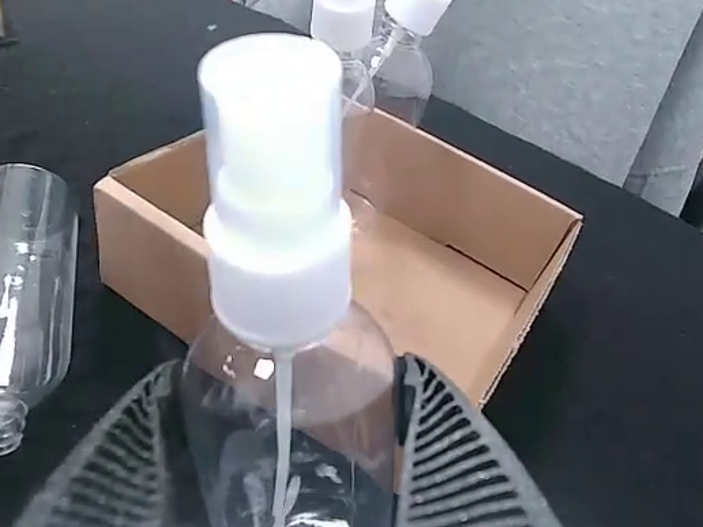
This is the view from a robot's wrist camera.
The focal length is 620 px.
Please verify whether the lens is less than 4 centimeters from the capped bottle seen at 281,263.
no

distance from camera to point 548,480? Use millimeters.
The depth is 238 millimeters.

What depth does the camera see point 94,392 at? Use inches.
Approximately 8.6 inches.

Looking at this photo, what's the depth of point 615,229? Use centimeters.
I'd say 36.8 centimeters.

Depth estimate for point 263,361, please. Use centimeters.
It's about 10.4 centimeters away.

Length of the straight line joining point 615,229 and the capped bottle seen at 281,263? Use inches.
Best guess: 12.7 inches.

